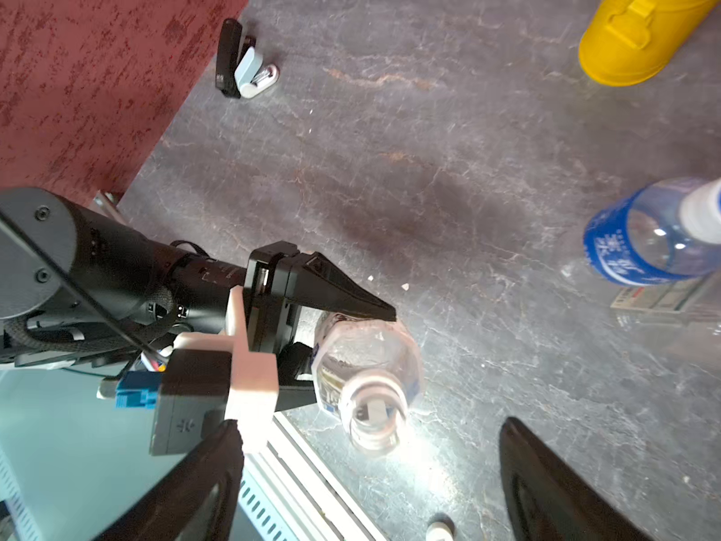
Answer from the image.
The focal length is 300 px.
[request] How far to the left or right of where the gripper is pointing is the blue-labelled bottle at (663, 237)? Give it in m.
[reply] 0.180 metres right.
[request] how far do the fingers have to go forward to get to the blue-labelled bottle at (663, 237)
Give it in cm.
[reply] About 11.1 centimetres.
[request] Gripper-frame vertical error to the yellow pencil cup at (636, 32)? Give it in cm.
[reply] 14.4 centimetres up.
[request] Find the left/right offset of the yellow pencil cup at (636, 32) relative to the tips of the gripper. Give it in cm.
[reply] 25.5 centimetres right.
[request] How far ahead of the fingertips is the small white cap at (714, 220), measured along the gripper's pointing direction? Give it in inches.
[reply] About 3.3 inches.
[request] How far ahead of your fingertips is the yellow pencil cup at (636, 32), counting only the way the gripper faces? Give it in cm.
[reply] About 28.9 centimetres.
